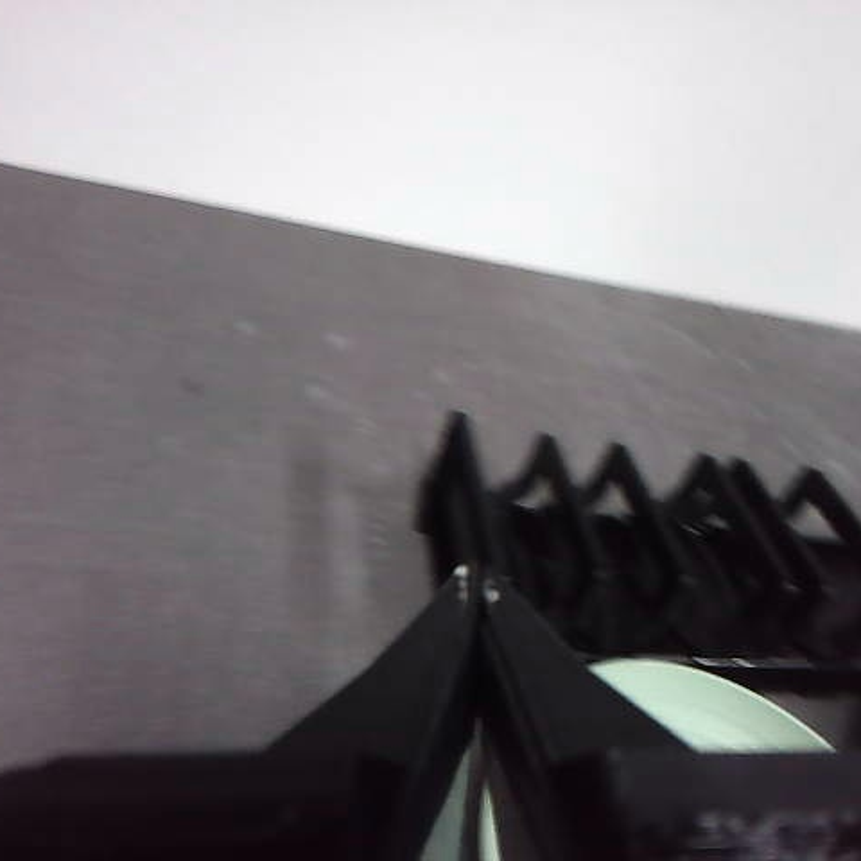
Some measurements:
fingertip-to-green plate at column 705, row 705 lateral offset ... 11.3 centimetres to the right
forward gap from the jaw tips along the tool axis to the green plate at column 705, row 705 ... 21.4 centimetres
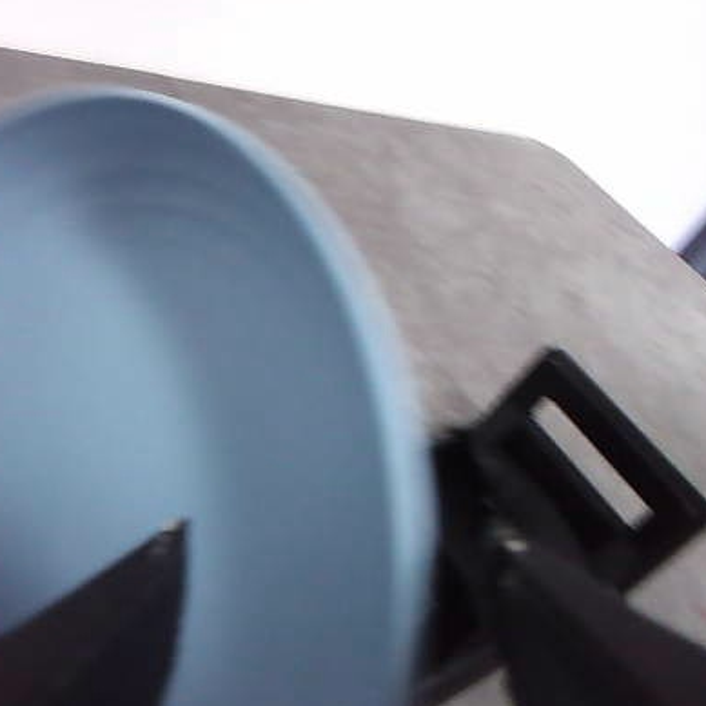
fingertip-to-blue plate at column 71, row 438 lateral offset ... 6.8 centimetres to the left
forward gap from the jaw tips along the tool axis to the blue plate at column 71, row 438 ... 7.9 centimetres
